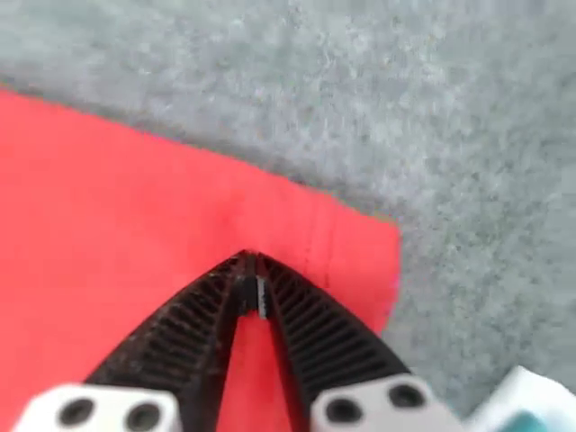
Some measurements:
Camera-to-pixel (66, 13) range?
Roughly 11.8 centimeters.
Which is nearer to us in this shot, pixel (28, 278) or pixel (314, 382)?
Pixel (314, 382).
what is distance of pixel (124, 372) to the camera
Roughly 8.3 centimeters.
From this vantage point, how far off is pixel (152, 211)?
Roughly 12.9 centimeters.
